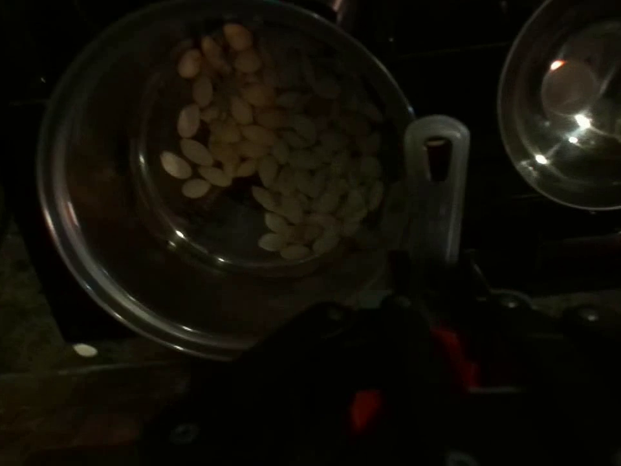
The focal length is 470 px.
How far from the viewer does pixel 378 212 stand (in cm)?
31.0

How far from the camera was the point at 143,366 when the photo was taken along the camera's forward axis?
45.6 centimetres

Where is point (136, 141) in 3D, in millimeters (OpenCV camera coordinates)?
(-106, -56, 298)

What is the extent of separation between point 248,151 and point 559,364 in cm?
23.9

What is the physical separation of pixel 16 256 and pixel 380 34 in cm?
35.0

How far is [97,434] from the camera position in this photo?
0.39 meters

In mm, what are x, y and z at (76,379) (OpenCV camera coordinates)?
(-217, 136, 455)

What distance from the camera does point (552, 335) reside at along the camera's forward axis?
0.333 feet

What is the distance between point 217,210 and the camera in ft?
1.05

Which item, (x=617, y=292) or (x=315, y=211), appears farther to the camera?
(x=617, y=292)

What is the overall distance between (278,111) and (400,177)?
0.278ft

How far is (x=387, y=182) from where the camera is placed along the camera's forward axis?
0.30m

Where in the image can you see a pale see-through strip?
(435,194)

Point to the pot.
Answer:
(68, 259)

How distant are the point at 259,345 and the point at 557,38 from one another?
0.24 metres

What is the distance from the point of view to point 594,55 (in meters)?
0.26

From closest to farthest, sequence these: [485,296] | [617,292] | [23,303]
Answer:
[485,296] < [617,292] < [23,303]

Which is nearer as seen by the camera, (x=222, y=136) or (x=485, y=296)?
(x=485, y=296)

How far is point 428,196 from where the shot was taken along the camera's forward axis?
164 mm
